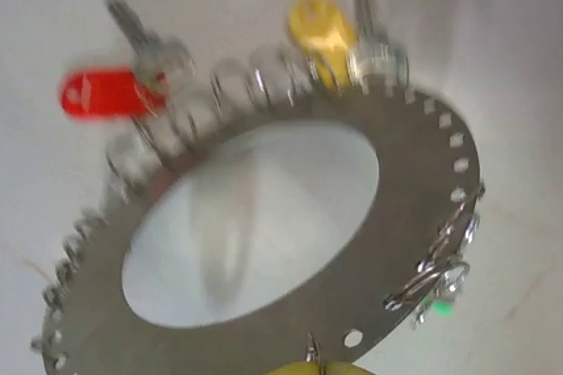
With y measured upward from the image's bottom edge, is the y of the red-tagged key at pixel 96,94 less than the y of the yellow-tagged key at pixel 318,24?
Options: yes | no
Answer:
yes
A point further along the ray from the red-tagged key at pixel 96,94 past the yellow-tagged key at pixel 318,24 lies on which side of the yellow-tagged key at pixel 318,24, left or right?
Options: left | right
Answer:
right
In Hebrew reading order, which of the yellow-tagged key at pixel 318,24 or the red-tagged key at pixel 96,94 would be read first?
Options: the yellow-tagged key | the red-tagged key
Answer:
the yellow-tagged key
